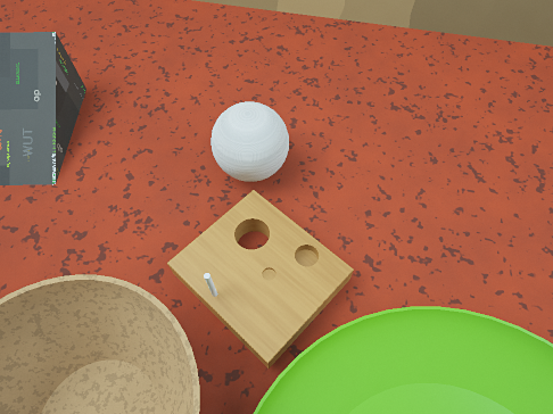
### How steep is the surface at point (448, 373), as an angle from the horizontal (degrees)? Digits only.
21

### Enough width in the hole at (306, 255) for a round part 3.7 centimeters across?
No.

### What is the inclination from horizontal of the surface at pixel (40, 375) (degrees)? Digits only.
54

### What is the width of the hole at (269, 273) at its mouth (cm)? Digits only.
1.0

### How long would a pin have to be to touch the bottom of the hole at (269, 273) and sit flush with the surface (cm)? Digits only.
0.3

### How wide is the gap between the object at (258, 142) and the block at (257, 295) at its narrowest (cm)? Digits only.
0.9

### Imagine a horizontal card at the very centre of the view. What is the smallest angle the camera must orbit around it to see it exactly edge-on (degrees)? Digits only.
57

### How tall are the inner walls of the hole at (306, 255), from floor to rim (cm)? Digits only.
0.9

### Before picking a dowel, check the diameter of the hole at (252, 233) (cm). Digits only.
2.8

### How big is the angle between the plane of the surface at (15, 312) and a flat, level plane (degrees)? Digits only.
71

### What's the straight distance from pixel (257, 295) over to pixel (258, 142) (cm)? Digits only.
11.7

